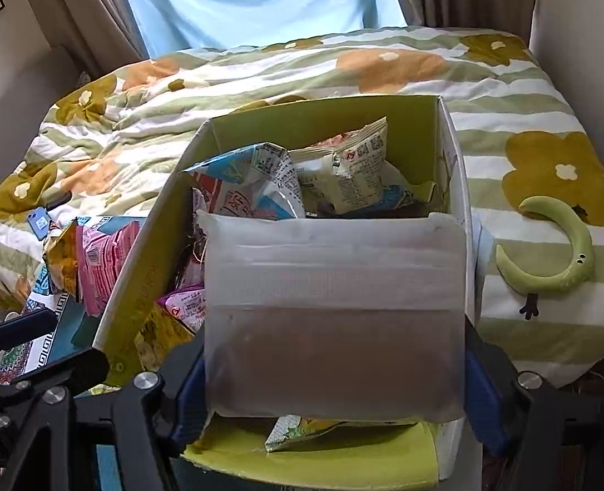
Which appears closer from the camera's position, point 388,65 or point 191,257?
point 191,257

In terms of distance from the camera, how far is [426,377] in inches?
3.35

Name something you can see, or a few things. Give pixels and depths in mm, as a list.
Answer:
- frosted white pouch (335, 317): 88 mm

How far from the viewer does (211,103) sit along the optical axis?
882mm

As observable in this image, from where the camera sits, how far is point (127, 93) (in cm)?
105.4

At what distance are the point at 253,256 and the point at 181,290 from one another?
0.571ft

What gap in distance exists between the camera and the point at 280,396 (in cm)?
9.0

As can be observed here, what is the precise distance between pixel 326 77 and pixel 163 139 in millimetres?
488

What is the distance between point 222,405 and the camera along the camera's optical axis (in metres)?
0.091

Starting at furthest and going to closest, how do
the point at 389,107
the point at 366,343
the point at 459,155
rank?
the point at 389,107 > the point at 459,155 > the point at 366,343

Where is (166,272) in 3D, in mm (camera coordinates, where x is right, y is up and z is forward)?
(-116, -24, 275)

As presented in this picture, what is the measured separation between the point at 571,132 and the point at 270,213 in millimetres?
657

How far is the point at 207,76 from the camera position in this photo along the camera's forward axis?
3.225 feet

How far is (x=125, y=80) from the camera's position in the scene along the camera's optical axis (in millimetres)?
1067

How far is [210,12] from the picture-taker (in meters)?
1.159

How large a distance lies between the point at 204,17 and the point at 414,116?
134.9 centimetres

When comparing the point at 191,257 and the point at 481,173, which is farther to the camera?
the point at 481,173

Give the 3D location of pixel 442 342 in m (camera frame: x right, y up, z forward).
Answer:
(0.037, -0.027, 0.085)
